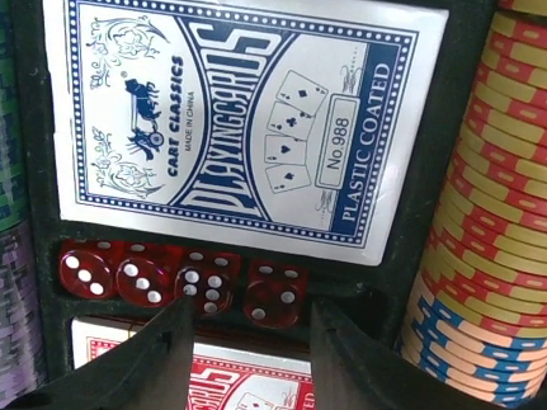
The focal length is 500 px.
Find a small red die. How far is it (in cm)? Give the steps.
Pixel: (276, 287)
Endpoints: (246, 290), (302, 301)
Apparent size = sqrt((302 - 246)^2 + (301 - 290)^2) = 57 px
Actual size ≈ 1.7 cm
Depth = focal length * actual size / apparent size = 500 * 1.7 / 57 = 14.9 cm
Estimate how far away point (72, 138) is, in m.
0.128
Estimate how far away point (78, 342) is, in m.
0.160
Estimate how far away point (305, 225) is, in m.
0.132
